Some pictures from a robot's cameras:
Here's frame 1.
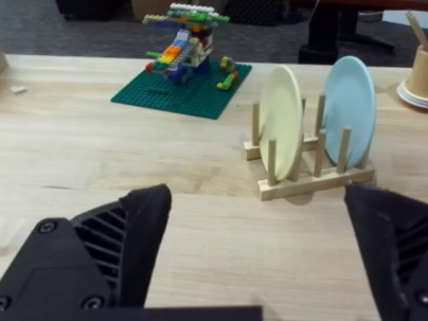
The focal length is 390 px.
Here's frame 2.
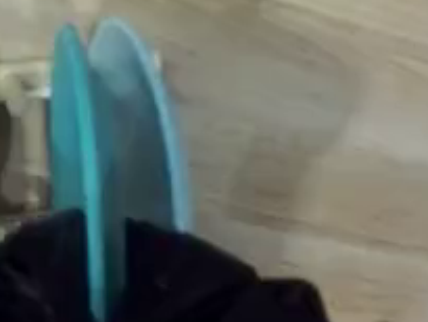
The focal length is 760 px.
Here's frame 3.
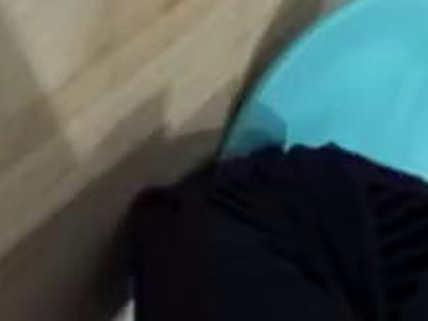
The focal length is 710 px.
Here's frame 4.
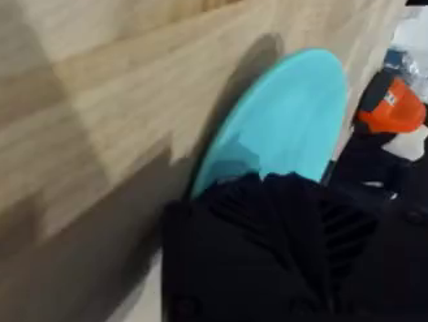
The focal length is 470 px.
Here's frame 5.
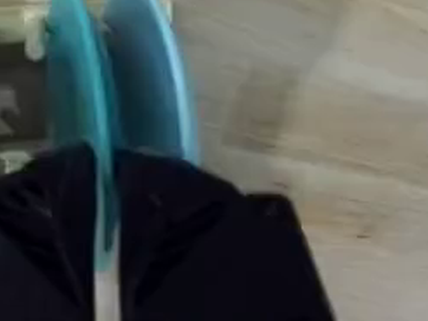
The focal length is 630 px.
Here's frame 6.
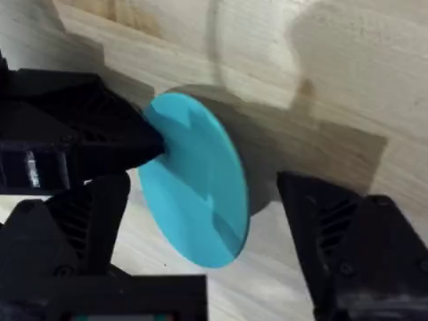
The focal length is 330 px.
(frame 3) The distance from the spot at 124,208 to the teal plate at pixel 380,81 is 10.2cm.
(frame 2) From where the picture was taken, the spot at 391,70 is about 36.6cm away.
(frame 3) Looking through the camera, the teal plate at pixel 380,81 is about 21.8cm away.
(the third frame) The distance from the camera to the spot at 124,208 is 14.9cm.
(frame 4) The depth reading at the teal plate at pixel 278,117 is 20.0cm.
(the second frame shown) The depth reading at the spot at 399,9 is 36.1cm.
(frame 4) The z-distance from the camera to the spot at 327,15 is 30.1cm.
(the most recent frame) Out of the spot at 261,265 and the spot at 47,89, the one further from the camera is the spot at 261,265.
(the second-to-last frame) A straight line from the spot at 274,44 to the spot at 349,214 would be 10.7cm long.
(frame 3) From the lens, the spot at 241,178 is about 17.0cm away.
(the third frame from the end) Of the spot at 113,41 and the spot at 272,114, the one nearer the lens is the spot at 113,41.
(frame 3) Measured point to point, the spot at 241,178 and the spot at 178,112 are 2.4cm apart.
